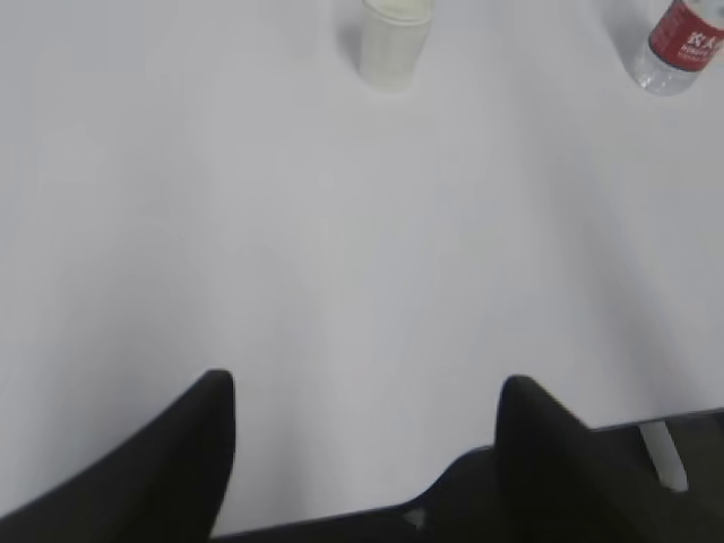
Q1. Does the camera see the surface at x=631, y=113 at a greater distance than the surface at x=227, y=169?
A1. yes

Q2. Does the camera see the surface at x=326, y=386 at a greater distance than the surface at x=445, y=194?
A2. no

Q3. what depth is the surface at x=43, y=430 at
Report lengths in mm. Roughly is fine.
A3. The depth is 325 millimetres.

